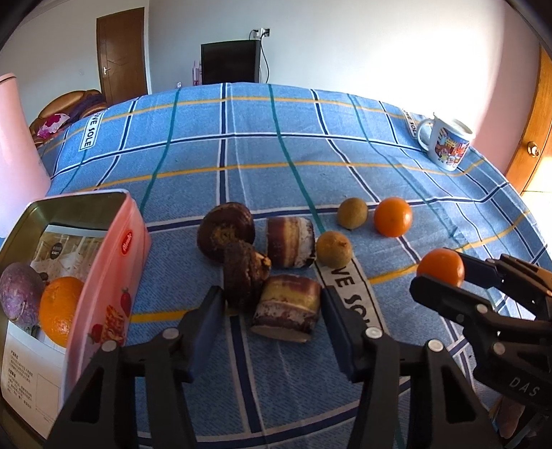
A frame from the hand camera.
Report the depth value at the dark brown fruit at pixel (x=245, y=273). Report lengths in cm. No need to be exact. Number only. 11
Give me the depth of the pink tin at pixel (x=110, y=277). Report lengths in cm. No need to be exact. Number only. 9
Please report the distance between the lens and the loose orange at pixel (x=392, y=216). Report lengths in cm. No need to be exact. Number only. 17
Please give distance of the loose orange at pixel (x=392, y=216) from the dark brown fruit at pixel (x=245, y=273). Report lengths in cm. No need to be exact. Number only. 13
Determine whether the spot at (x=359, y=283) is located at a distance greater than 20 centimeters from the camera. no
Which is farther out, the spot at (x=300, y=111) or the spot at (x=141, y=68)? spot at (x=141, y=68)
